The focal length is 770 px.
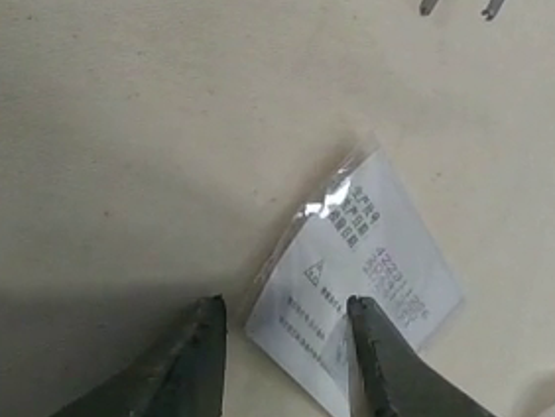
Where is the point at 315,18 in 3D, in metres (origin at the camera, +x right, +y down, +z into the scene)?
(0.008, -0.037, 0.147)

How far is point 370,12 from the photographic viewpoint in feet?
0.511

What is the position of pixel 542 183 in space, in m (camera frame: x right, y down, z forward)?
(0.076, -0.007, 0.216)

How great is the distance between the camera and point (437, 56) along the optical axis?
17.2 cm

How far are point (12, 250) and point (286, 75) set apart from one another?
2.31 inches

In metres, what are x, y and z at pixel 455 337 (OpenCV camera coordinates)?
(0.048, 0.035, 0.207)

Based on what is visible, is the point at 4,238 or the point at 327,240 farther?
the point at 327,240

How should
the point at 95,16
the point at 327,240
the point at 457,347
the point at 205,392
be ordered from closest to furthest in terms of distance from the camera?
1. the point at 205,392
2. the point at 95,16
3. the point at 327,240
4. the point at 457,347

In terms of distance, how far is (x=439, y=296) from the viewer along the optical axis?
7.70 inches

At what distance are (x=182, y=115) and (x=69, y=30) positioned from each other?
0.025 metres

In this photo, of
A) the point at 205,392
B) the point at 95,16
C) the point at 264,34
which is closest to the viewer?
the point at 205,392

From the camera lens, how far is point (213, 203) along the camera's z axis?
144 mm

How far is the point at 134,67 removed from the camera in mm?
126

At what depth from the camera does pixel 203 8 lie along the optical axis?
5.16 inches

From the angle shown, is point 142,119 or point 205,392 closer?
point 205,392

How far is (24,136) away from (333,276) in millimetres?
75

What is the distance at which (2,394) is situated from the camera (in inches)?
4.98

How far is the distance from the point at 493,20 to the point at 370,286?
0.233ft

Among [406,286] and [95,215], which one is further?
[406,286]

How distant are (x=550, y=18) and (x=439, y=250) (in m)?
0.069

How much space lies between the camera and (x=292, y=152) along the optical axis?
0.152m

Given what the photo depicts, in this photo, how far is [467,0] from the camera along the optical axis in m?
0.174

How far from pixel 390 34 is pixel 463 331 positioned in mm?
89
